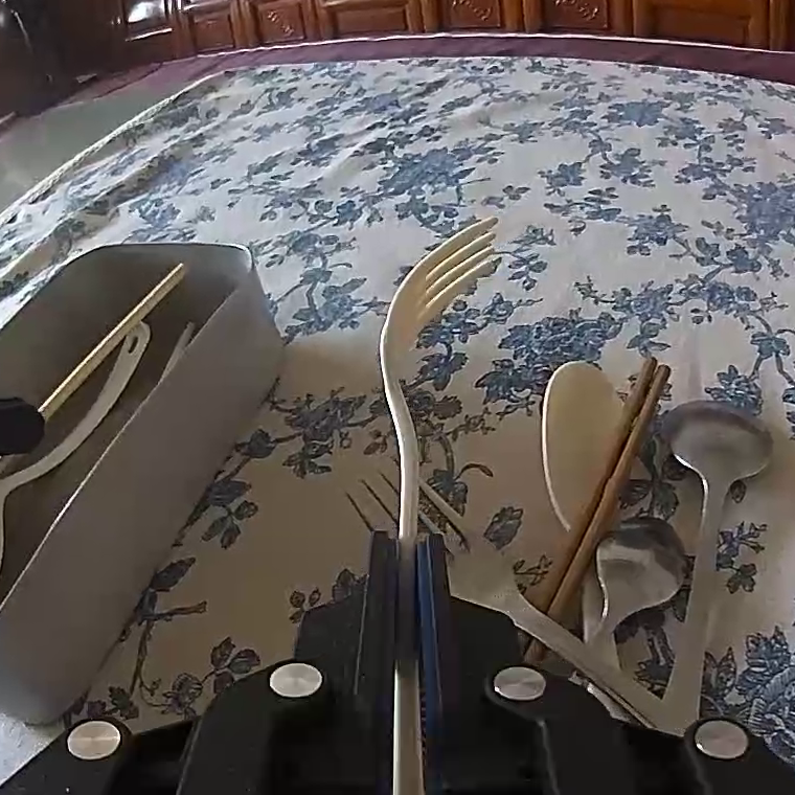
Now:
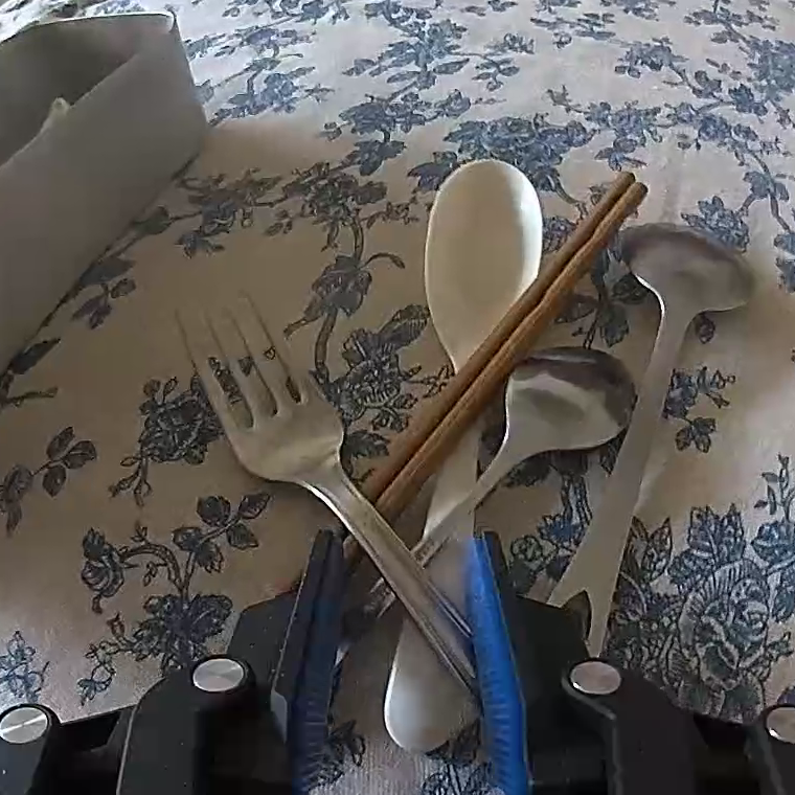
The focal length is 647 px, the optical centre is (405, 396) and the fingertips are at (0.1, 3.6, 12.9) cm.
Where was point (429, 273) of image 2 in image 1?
[514, 478]
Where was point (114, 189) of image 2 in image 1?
[221, 420]
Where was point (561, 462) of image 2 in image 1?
[645, 620]
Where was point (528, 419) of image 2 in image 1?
[617, 586]
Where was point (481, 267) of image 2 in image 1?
[557, 469]
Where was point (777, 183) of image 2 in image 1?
[779, 339]
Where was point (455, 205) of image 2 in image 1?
[526, 416]
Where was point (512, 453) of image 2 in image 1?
[611, 618]
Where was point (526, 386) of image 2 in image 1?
[608, 558]
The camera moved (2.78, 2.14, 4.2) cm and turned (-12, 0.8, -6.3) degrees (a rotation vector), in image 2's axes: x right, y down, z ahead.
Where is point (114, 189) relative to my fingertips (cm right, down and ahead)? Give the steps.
In image 1: (221, 420)
Lens distortion: too large to triangulate
Estimated depth ≈ 20.1 cm
Right of the camera ≈ -10.2 cm
Down from the camera ≈ -7.2 cm
From the fingertips = (right, down, depth) − fingertips = (-10.2, -7.2, 20.1) − (0.1, 3.6, 12.9) = (-10.3, -10.8, 7.2) cm
Would the fingertips close on that exact spot? no
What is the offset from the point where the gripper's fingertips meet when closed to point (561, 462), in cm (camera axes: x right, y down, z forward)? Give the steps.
In image 1: (645, 620)
Lens distortion: too large to triangulate
Estimated depth ≈ 15.0 cm
Right of the camera = (x − centre x) × depth / focal length = (561 − 405) × 15.0 / 647 = 3.6 cm
Down from the camera = (y − centre y) × depth / focal length = (462 − 396) × 15.0 / 647 = 1.5 cm
From the fingertips = (right, down, depth) − fingertips = (3.6, 1.5, 15.0) − (0.1, 3.6, 12.9) = (3.5, -2.1, 2.1) cm
Would the fingertips close on that exact spot? no
